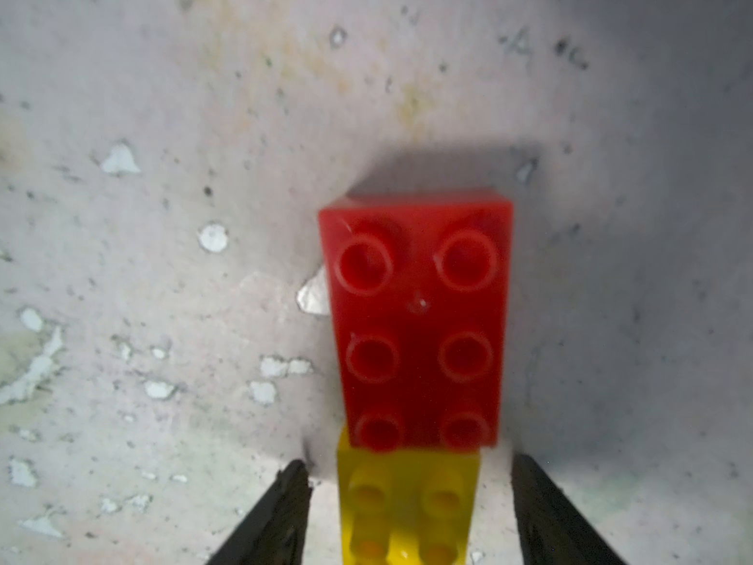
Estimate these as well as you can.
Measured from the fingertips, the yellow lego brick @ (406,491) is 2.3 centimeters away.
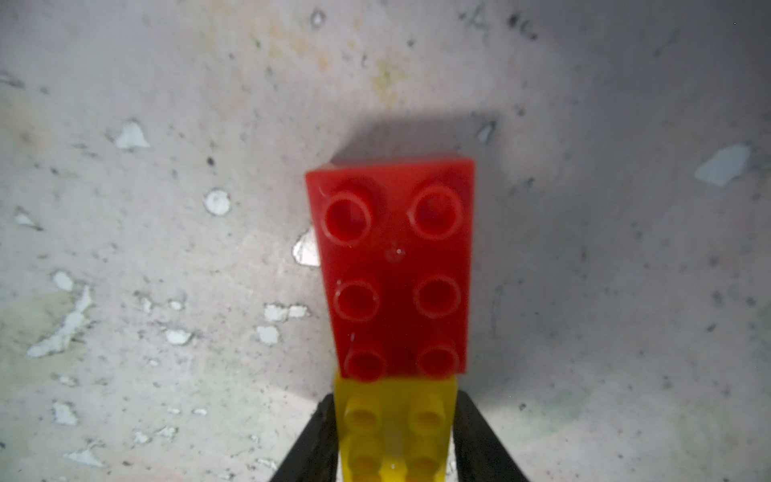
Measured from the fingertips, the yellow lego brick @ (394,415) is 2.4 centimeters away.
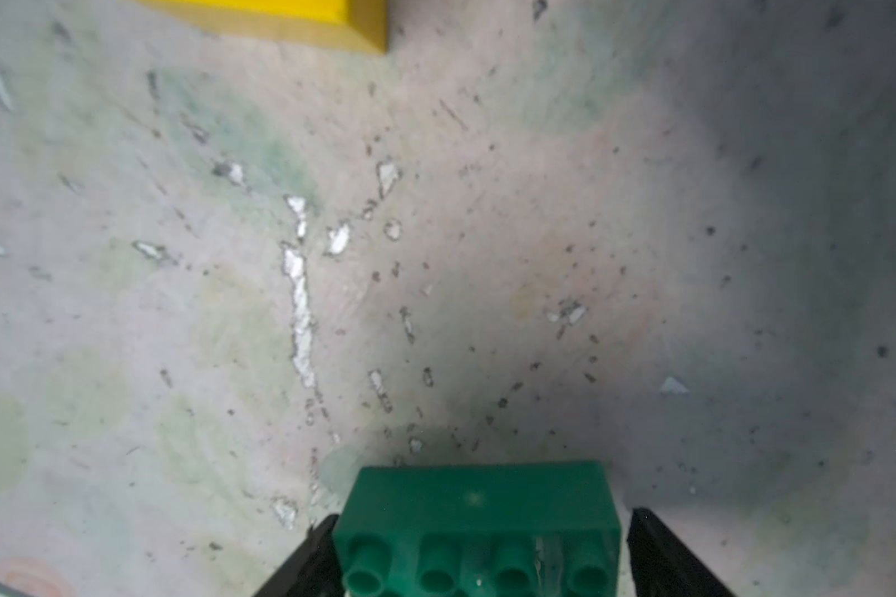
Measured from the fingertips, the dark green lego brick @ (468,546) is 1.5 centimeters away.
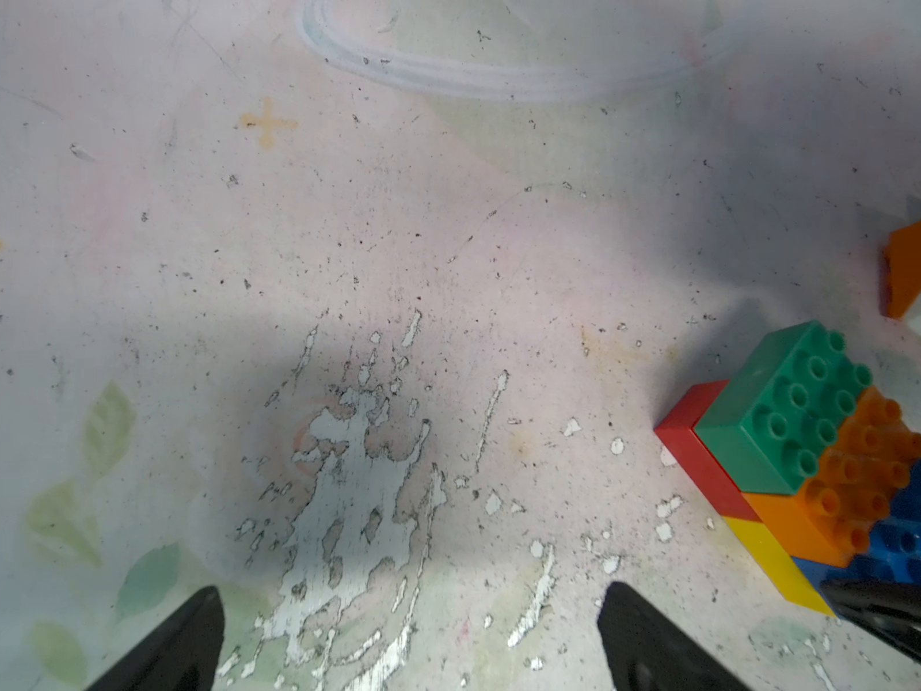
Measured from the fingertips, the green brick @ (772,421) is 14.3 centimeters away.
